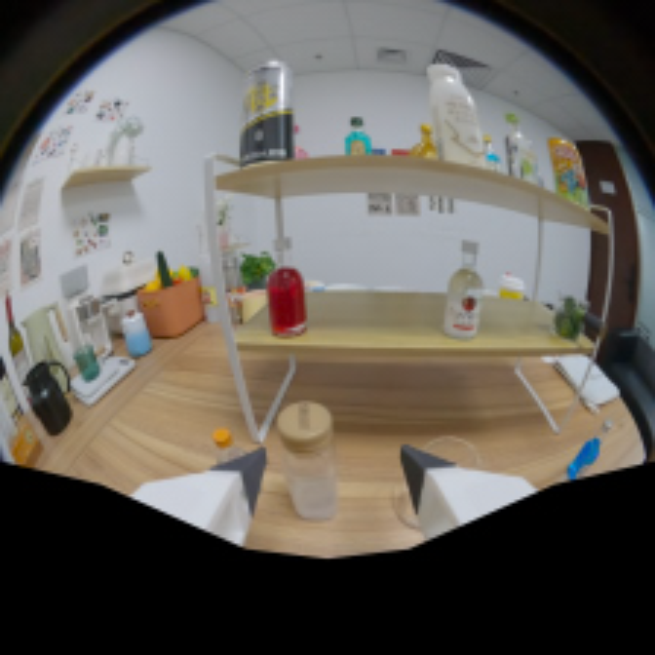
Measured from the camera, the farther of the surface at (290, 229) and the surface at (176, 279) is the surface at (290, 229).
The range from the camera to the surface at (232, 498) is 7.8 centimetres.
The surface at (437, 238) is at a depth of 181.9 centimetres.
